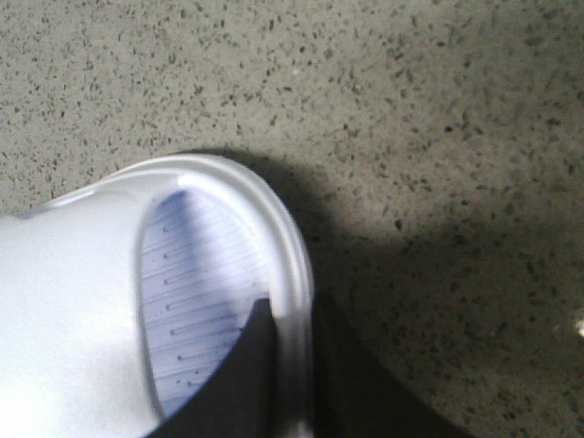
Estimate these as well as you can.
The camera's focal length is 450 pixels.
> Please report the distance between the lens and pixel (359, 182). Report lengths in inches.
5.3 inches
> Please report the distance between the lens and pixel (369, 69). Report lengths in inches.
5.3 inches
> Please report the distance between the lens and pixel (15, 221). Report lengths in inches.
6.3 inches
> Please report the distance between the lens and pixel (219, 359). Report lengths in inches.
5.7 inches
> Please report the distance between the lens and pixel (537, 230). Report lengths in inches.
4.5 inches
